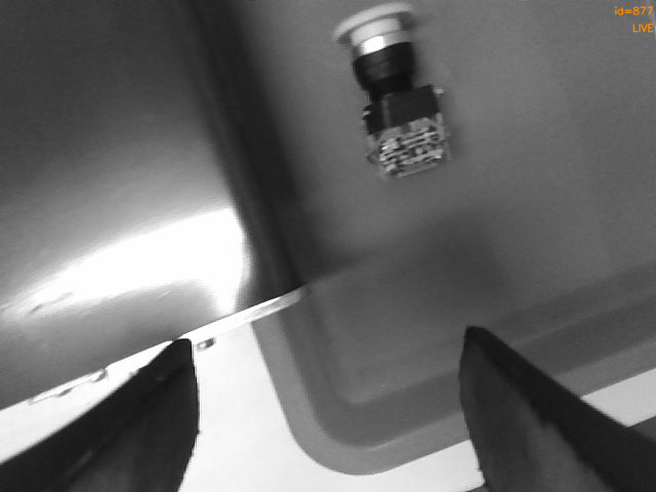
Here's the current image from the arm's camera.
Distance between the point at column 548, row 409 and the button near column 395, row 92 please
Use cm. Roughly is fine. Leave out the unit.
18
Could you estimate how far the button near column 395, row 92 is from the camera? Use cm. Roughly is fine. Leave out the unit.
23
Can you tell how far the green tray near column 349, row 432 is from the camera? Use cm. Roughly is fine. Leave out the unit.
25
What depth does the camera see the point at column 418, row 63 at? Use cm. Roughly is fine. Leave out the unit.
26
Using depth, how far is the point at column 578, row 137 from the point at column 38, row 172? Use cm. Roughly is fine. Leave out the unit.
25
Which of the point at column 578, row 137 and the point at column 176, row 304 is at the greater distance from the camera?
point at column 578, row 137
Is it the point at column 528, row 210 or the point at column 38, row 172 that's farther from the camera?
point at column 528, row 210
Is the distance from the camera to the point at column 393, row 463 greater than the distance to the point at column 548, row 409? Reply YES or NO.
YES
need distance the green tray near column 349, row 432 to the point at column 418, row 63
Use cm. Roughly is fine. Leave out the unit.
19
